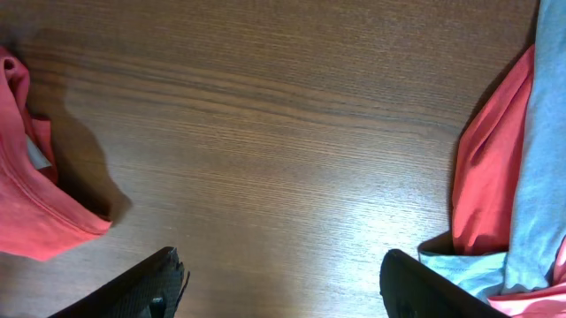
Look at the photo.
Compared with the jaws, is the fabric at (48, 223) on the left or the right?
Pretty sure it's left.

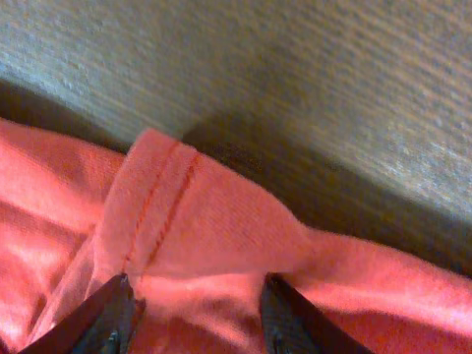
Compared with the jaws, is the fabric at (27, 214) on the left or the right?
Pretty sure it's left.

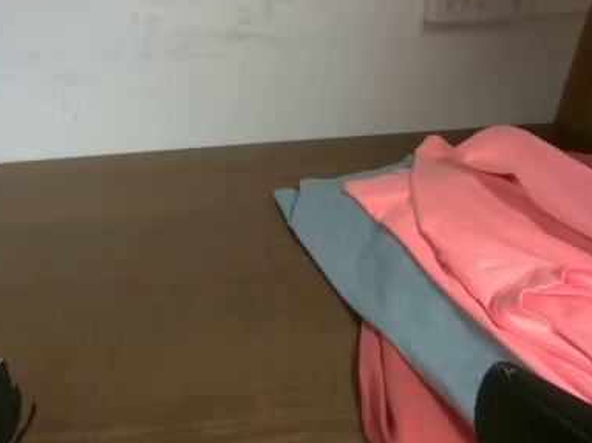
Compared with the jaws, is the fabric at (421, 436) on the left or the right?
Pretty sure it's right.

